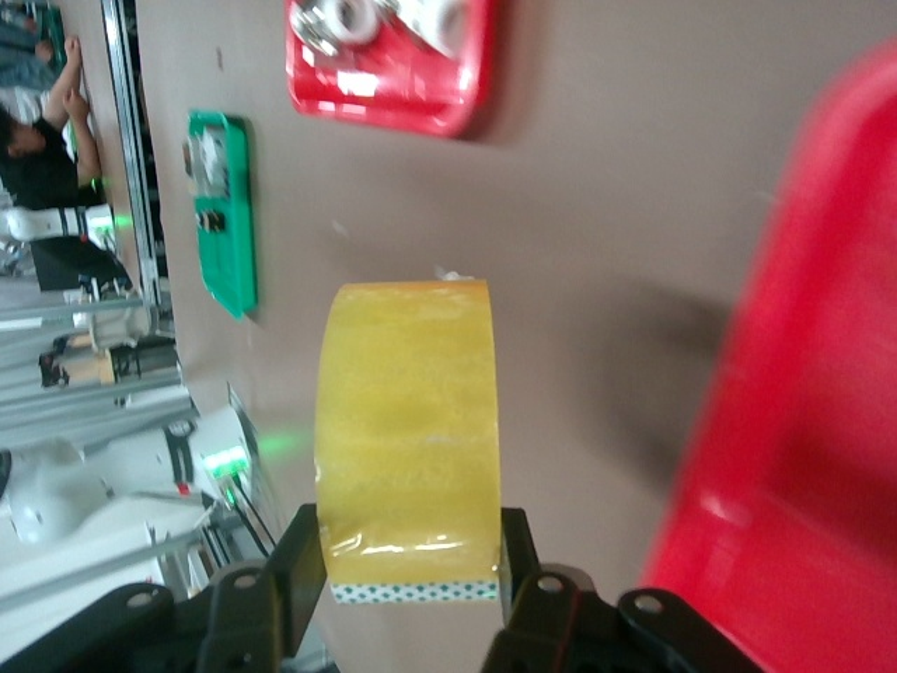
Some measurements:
Prompt: which is nearer, the plain red tray at <400, 84> or the tape at <407, 424>
A: the plain red tray B: the tape
Response: B

Prompt: is the tape at <407, 424> thinner than 0.7in across
A: Yes B: No
Response: B

Prompt: How long is the tape at <407, 424> from one end to the other?
A: 5.8in B: 3.5in C: 2.1in D: 1.3in
Response: B

